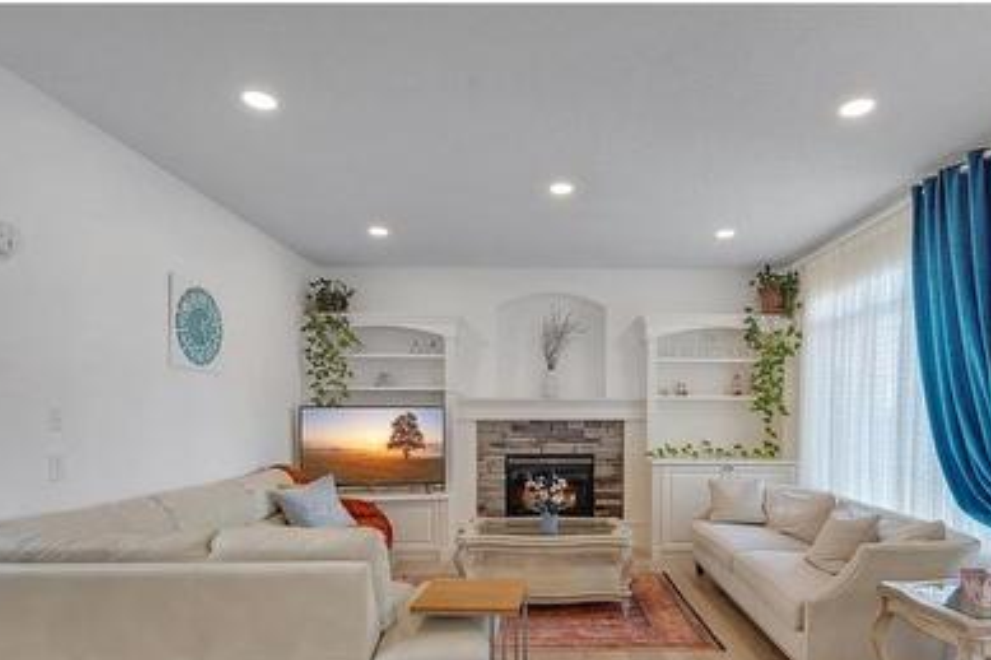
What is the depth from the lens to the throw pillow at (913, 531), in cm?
336.5
